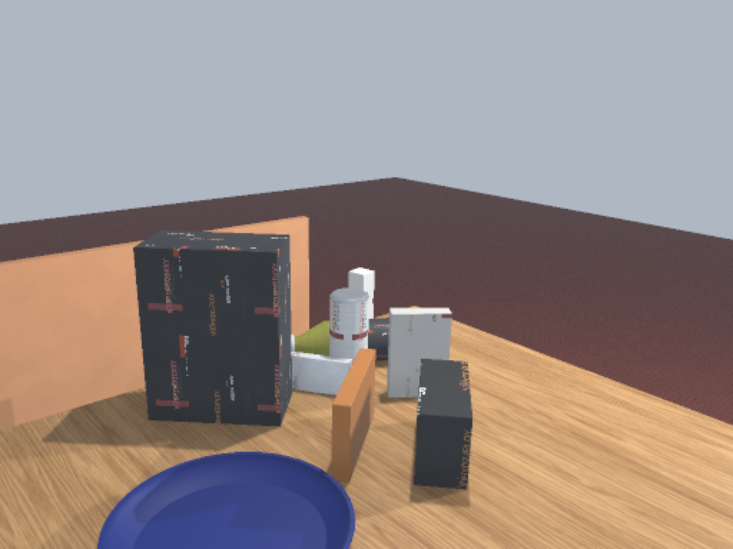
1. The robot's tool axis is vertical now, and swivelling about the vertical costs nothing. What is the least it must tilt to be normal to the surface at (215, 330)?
90°
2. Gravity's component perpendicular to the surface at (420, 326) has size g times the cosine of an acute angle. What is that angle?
90°
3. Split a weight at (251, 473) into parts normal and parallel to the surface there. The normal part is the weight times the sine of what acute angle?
56°
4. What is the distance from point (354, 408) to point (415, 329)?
19.3 cm
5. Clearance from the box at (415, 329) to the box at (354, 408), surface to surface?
5.1 cm
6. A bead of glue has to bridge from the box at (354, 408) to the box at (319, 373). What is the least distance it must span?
4.5 cm
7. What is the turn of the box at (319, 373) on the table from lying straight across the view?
15°
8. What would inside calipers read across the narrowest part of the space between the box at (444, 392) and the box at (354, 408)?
5.7 cm
